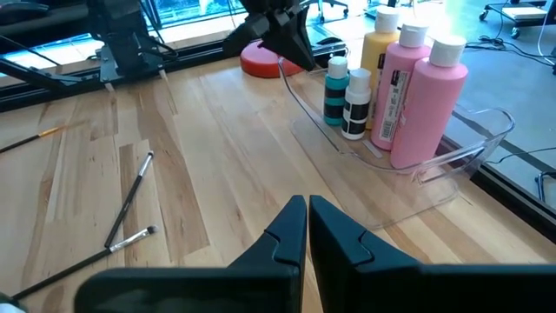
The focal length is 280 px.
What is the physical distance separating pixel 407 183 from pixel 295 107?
0.227m

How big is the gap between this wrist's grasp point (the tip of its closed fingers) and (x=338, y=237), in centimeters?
4.1

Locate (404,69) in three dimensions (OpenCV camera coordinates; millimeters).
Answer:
(139, -100, 316)

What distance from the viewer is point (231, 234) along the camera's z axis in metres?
0.313

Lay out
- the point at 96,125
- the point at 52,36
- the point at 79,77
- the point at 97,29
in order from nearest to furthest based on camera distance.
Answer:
the point at 96,125 < the point at 97,29 < the point at 79,77 < the point at 52,36

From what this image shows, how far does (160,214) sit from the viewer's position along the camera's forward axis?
337 millimetres

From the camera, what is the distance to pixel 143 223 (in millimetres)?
329

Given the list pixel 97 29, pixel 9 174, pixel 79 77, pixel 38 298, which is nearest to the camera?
pixel 38 298

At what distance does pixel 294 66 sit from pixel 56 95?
47.9cm

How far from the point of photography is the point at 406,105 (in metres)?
0.318

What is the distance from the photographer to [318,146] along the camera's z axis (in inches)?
16.23

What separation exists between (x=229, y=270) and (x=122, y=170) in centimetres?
42.5

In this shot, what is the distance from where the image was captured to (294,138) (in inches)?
16.86

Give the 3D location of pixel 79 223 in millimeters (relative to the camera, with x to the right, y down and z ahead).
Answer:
(-244, 79, 332)

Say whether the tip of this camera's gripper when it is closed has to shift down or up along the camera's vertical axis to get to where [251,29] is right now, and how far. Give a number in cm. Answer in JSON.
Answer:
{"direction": "up", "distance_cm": 15.3}

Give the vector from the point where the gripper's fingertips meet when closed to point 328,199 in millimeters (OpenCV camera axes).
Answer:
(46, 32, 233)

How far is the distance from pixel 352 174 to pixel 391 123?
0.085m

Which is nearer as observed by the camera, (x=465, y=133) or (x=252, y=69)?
(x=465, y=133)

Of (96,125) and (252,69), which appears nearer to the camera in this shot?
(96,125)

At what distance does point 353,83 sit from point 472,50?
9.992 feet

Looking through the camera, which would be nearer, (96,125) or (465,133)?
(465,133)

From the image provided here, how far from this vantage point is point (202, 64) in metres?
0.633

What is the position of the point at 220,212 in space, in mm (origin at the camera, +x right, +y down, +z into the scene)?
(-75, 65, 335)

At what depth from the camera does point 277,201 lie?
13.51 inches

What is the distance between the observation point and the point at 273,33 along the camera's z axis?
13.53 inches

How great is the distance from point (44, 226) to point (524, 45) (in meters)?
3.676

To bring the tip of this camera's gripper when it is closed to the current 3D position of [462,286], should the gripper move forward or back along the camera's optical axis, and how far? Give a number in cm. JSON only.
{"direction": "back", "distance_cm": 7.5}
